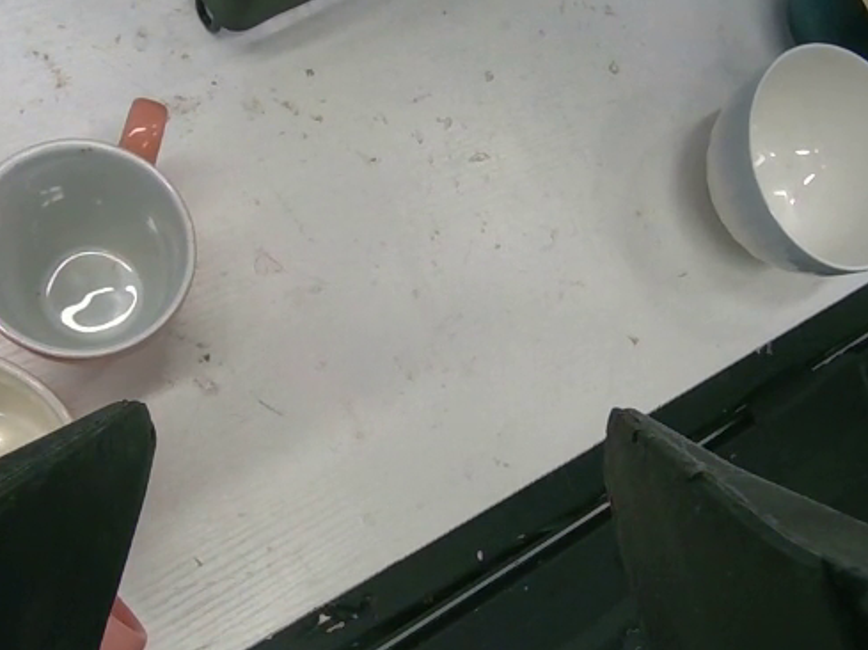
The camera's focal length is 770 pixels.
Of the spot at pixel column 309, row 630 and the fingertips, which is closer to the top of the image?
the fingertips

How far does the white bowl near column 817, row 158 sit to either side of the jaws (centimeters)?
23.4 to the right

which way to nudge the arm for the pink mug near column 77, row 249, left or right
left

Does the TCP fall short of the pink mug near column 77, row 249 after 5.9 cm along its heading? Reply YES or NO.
YES

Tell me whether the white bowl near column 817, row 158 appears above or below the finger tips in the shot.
above

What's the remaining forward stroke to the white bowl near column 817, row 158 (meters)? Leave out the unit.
0.266

